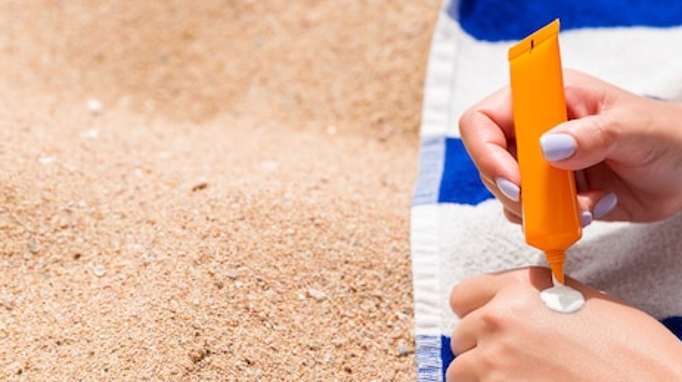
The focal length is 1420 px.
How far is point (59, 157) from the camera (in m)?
0.80
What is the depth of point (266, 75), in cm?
91.8
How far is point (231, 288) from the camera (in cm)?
73.5
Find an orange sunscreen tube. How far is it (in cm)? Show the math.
Pixel: (535, 168)
Opposite edges: (535, 33), (558, 280)
Size in pixels = sqrt((558 - 535)**2 + (280 - 33)**2) = 248 px
Physical size ~ 11.8 cm
Distance from the camera = focal length * physical size / size in pixels = 1420 * 11.8 / 248 = 67.6 cm
